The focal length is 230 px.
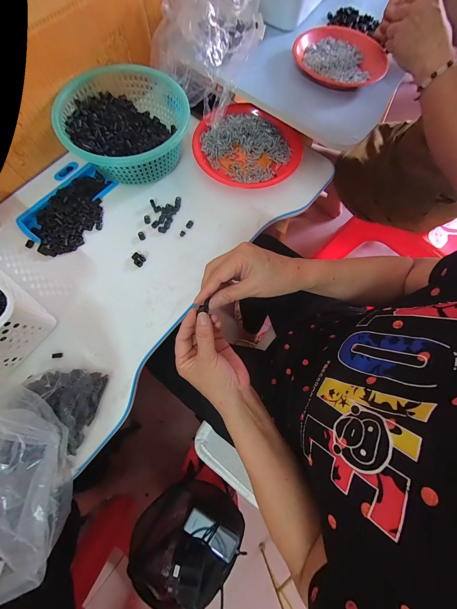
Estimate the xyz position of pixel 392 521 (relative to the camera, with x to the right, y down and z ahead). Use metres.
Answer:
(0.113, 0.149, 0.160)

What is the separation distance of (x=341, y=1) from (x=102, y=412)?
1.19 metres

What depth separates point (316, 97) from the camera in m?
0.48

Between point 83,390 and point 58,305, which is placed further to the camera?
point 58,305

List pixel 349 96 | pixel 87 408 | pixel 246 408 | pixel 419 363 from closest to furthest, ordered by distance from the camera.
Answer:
pixel 419 363, pixel 246 408, pixel 87 408, pixel 349 96

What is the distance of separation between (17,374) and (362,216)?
90.7 centimetres

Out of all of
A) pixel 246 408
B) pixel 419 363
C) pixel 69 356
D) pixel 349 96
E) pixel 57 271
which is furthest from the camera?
pixel 349 96

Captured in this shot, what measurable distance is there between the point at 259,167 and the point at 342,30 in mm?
375

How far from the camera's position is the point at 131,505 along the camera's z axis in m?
0.85

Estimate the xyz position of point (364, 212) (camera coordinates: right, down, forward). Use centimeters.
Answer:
(40.4, -27.4, 69.5)

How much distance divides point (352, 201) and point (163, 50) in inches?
23.38

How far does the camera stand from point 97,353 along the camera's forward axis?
0.40 meters

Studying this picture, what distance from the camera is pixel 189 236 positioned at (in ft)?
1.51

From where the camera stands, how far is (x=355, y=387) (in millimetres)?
234

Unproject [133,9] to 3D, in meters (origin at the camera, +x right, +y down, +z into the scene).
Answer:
(-0.192, -0.595, 0.471)

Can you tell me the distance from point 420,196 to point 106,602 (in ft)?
5.10

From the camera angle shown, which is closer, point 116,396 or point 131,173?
point 116,396

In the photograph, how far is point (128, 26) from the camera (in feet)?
1.58

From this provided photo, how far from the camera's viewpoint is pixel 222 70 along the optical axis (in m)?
0.48

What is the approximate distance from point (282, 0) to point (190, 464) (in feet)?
3.87

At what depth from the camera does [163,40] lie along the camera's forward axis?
19.84 inches

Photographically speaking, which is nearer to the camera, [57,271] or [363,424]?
[363,424]

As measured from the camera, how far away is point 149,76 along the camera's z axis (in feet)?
1.58
